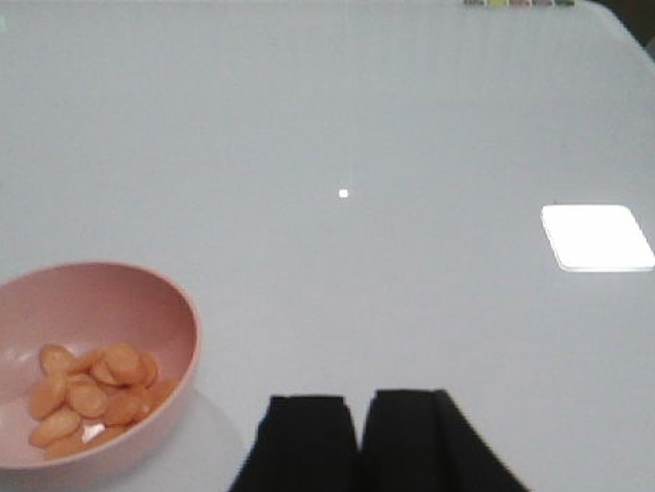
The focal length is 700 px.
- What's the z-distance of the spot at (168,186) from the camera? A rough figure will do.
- Roughly 553 mm
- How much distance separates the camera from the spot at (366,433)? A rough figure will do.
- Roughly 105 mm
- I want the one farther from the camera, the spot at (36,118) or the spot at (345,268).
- The spot at (36,118)
